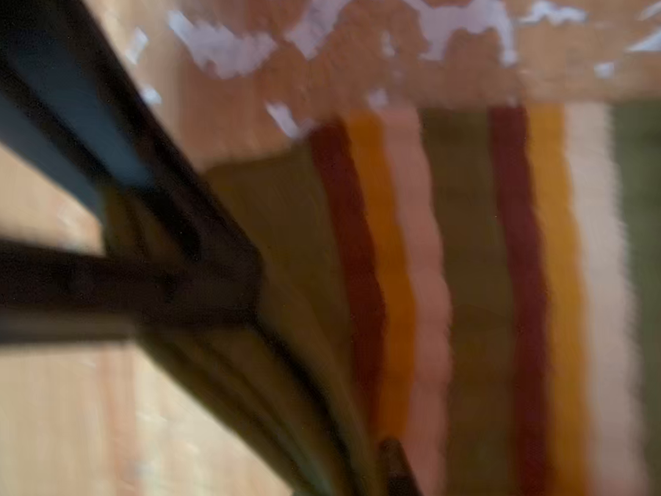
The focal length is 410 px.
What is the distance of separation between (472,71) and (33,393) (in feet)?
0.594

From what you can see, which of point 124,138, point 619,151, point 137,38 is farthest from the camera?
point 137,38

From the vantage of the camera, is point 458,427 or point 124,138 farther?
point 458,427

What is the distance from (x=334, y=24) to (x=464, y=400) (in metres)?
0.106

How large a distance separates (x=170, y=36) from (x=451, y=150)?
9.8cm

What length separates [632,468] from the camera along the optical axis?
0.102m

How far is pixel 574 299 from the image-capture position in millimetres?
102

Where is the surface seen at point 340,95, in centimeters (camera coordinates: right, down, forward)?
(0.3, -4.2, 12.0)

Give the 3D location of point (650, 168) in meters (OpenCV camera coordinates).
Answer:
(0.079, -0.018, 0.096)

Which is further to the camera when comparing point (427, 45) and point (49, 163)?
point (427, 45)

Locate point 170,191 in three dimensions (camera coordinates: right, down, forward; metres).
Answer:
(-0.028, -0.010, 0.075)

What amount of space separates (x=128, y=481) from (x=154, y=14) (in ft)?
0.484

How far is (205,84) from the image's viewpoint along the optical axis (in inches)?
5.24

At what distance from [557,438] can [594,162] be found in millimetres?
67

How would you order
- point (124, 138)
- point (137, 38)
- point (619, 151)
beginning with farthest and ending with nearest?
point (137, 38)
point (619, 151)
point (124, 138)

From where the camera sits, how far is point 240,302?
0.264ft

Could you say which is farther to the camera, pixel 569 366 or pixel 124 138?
pixel 569 366

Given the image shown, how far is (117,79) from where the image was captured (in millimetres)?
68

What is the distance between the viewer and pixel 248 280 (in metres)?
0.083

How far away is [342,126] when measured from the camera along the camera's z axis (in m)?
0.118

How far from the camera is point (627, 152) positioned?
0.097m

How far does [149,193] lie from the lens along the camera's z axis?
0.076m
